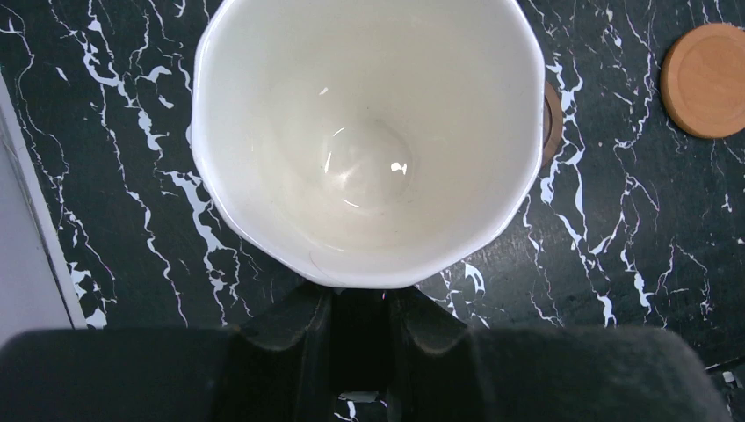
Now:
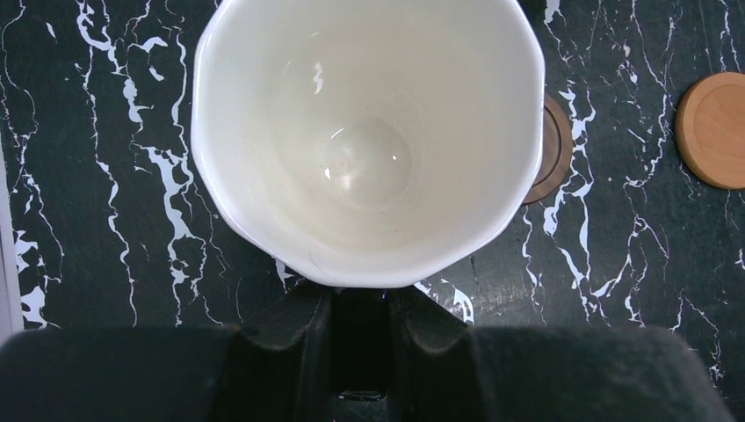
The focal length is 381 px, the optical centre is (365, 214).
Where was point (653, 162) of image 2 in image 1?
[640, 122]
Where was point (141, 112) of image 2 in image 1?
[158, 140]
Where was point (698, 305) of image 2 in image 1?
[688, 249]
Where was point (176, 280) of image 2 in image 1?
[216, 287]
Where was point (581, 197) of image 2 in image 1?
[574, 164]
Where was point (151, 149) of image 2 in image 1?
[174, 174]
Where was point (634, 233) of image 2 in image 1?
[626, 191]
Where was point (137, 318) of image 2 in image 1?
[188, 325]
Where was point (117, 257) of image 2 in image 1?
[161, 274]
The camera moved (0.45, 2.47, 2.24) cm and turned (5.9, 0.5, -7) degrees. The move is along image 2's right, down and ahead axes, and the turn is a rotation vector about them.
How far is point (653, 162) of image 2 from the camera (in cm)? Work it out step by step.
Same point in image 1: (640, 122)
Lens distortion: small
With the camera's turn undone = (640, 122) rotated by (-5.9, -0.5, 7) degrees = (638, 196)
Disparity in y = 196 − 162 = 34 px
Pixels from centre = 196 − 214 = -18 px
Depth = (focal length × move down − pixels from centre × move ahead) ÷ disparity = (381 × 2.47 − (-18) × 2.24) ÷ 34 = (941.07 − (-40.32)) ÷ 34 = 981.39 ÷ 34 = 28.9 cm
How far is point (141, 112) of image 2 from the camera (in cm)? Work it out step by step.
Same point in image 1: (158, 140)
Lens distortion: small
With the camera's turn undone = (158, 140) rotated by (-5.9, -0.5, 7) degrees = (165, 155)
Disparity in y = 155 − 112 = 43 px
Pixels from centre = 155 − 214 = -59 px
Depth = (focal length × move down − pixels from centre × move ahead) ÷ disparity = (381 × 2.47 − (-59) × 2.24) ÷ 43 = (941.07 − (-132.16)) ÷ 43 = 1073.23 ÷ 43 = 25.0 cm
